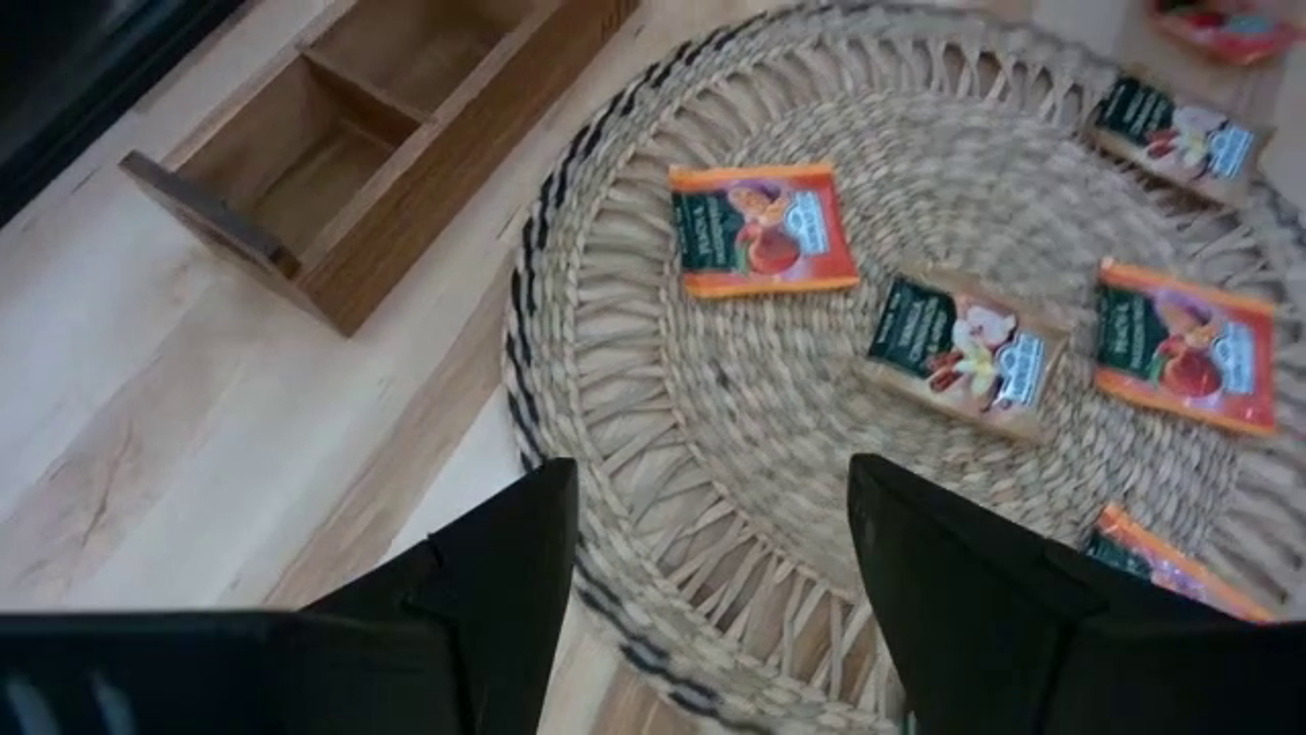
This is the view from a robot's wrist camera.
**Need depth of the wooden tray from the camera.**
29 cm.

**How wide must the gripper open to fit around the orange tea sachet at 760,225?**
7 cm.

